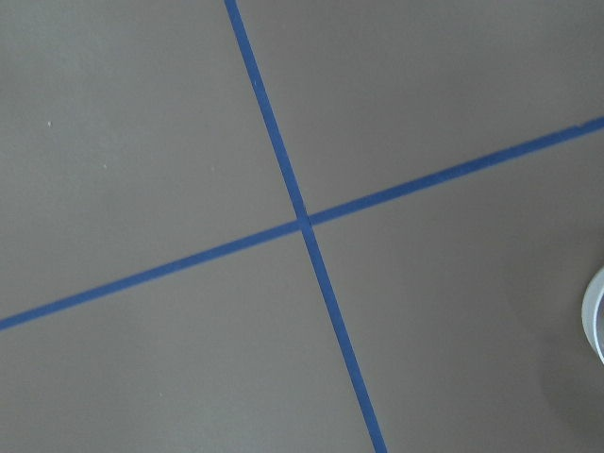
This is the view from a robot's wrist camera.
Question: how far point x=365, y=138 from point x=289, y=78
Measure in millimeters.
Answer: Around 84 millimeters.

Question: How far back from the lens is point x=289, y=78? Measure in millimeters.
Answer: It's about 377 millimeters away.

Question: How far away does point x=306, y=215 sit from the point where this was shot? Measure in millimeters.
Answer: Looks like 376 millimeters.

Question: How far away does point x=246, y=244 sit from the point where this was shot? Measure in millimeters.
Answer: About 384 millimeters.

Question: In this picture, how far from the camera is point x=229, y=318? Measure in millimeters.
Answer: About 387 millimeters.

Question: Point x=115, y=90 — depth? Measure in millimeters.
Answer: The camera is 400 millimeters from point x=115, y=90.

